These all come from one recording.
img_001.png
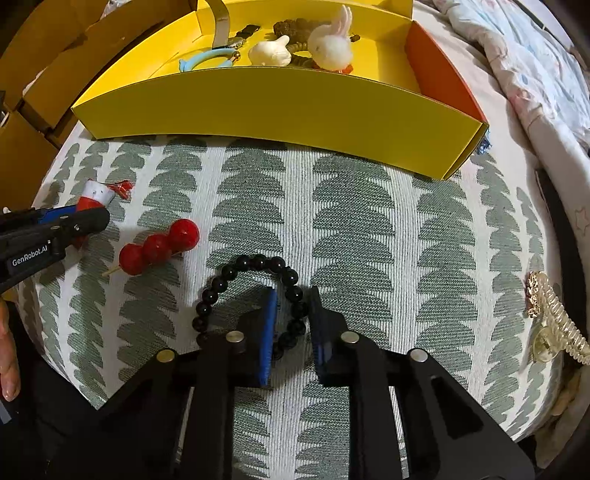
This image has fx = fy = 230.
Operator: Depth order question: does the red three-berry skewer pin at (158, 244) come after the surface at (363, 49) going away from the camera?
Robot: no
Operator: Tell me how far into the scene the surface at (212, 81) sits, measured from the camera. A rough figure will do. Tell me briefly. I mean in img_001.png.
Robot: About 98 millimeters from the camera.
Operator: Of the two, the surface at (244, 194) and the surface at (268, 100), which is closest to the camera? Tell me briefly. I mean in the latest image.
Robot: The surface at (268, 100), it seems.
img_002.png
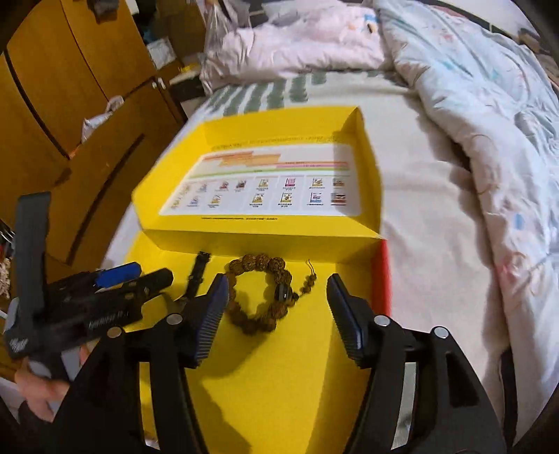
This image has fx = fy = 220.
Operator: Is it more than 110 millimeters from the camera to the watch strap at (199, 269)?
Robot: yes
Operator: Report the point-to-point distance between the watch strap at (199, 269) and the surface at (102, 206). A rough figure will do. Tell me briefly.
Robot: Looks like 875 millimeters.
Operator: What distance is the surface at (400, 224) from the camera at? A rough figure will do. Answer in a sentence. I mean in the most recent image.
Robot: Its depth is about 243 millimeters.
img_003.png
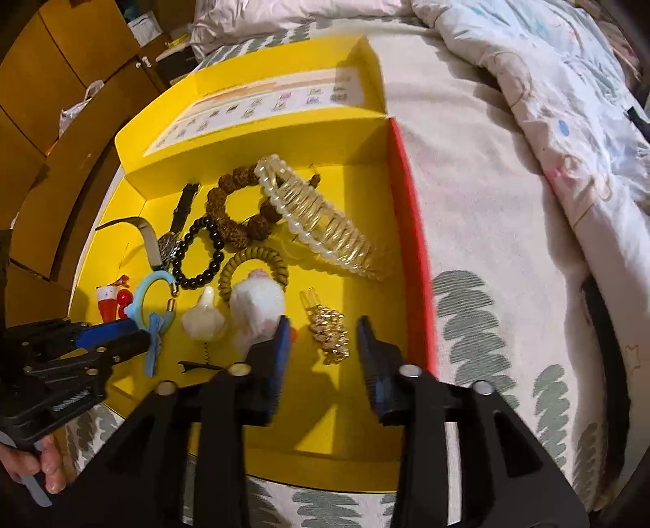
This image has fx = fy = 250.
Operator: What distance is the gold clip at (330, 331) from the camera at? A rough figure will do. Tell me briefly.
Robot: Approximately 158 millimeters.
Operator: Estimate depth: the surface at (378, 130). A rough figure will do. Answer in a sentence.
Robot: It's about 195 millimeters away.
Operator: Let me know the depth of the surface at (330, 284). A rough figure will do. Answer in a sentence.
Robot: It's roughly 177 millimeters from the lens.
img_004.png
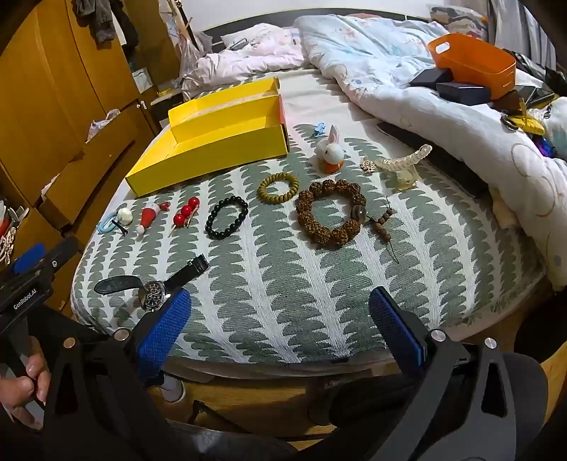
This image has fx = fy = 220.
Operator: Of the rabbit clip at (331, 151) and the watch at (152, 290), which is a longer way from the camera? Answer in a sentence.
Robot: The rabbit clip is deeper.
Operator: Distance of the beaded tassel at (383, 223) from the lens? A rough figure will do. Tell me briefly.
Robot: 233 millimeters or so.
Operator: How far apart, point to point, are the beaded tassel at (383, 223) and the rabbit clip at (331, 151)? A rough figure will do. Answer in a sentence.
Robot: It comes to 120 millimeters.
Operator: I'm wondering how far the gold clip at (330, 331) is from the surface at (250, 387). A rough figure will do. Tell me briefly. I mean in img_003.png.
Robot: Straight line: 92 millimeters.
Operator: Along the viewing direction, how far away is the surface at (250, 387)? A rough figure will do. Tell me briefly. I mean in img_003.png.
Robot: Looks like 71 millimeters.
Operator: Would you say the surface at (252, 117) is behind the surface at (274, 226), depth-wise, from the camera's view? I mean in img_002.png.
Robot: yes
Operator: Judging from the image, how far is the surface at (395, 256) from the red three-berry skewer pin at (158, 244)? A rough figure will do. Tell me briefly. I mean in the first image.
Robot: 134 millimeters
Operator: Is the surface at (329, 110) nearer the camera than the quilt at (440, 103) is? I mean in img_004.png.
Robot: no
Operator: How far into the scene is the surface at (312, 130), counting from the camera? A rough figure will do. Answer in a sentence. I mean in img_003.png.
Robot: The surface at (312, 130) sits about 201 millimeters away.
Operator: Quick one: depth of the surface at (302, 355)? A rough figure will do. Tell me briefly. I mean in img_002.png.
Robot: 186 millimeters, roughly.
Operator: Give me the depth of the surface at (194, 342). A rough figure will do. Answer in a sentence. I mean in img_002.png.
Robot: I'd estimate 67 millimeters.
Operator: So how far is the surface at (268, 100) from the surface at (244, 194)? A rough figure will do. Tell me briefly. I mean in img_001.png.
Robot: About 59 millimeters.
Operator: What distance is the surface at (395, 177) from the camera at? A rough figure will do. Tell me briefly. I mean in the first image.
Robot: 127 millimeters or so.
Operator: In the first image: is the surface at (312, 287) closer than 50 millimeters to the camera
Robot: no
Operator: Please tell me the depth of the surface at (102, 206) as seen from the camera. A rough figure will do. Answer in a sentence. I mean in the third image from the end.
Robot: I'd estimate 766 millimeters.
